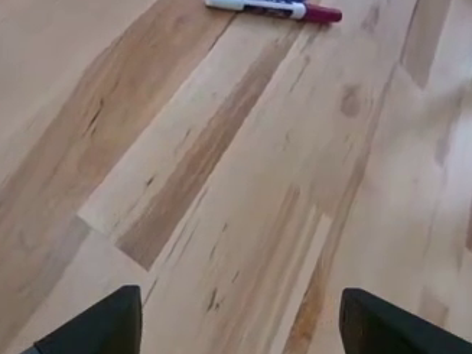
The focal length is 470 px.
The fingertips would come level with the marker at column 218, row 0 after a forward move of 0.250m.
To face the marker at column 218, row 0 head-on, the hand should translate 0.003m to the left and 0.094m up.
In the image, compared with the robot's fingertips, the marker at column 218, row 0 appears higher.
